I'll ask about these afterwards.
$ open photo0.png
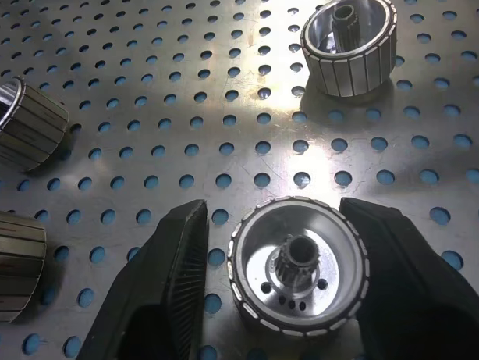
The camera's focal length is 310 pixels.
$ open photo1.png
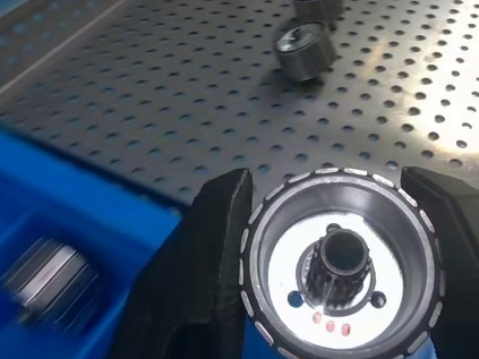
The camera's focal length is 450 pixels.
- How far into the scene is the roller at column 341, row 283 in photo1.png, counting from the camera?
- Around 8.0 centimetres.
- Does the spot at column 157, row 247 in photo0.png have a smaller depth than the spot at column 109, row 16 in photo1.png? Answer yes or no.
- Yes.
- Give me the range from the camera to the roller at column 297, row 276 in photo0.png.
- Around 8.0 centimetres.
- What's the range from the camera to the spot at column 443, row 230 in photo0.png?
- Around 10.0 centimetres.
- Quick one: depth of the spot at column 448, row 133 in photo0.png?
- Around 11.6 centimetres.
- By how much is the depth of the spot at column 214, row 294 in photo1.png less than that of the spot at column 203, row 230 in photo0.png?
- 4.0 centimetres.
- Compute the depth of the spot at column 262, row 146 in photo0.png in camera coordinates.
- Around 12.6 centimetres.
